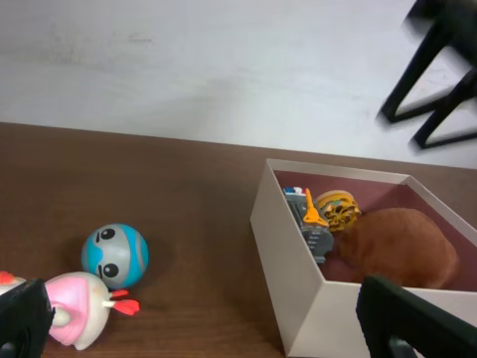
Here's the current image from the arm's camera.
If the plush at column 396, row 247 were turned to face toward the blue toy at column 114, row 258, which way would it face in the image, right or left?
left
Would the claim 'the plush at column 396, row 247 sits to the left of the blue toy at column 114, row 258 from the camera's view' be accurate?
no
